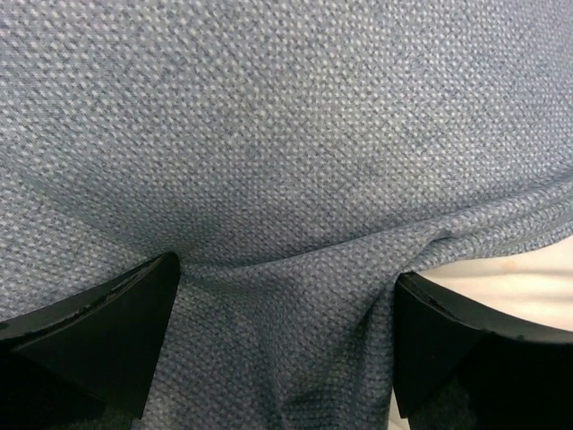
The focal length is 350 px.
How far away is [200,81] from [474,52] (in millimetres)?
85

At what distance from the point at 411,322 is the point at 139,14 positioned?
10.5 cm

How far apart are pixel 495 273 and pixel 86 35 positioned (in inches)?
5.87

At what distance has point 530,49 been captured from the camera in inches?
4.58

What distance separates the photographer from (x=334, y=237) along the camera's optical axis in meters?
0.115

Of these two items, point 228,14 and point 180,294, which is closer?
point 228,14

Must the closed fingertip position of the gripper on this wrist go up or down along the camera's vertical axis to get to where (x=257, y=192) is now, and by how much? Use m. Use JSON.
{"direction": "up", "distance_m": 0.025}

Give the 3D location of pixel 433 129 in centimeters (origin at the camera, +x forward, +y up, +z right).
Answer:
(10.9, 2.8, 4.6)

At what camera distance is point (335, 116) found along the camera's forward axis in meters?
0.101

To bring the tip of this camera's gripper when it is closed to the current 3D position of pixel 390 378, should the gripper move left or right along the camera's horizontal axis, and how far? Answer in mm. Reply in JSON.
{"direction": "right", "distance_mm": 38}

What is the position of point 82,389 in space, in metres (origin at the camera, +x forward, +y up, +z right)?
(0.081, -0.040, -0.047)

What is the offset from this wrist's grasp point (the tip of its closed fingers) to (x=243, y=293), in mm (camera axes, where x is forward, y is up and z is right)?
(-24, -9, -9)

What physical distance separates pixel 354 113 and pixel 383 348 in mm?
73

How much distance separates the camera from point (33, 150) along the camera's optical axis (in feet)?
0.289

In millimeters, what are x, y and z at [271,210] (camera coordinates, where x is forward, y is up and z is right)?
(108, 3, -4)

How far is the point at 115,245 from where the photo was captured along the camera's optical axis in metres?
0.115

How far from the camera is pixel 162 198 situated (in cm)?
10.1

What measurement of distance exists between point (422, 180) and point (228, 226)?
63 millimetres

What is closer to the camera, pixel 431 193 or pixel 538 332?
pixel 538 332

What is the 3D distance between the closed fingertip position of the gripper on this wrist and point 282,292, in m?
0.036

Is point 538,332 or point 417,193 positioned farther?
point 417,193

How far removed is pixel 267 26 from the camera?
8.7 centimetres

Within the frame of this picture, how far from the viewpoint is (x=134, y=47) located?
8.1 cm

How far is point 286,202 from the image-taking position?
0.108 m

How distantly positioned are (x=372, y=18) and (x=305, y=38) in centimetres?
2.1
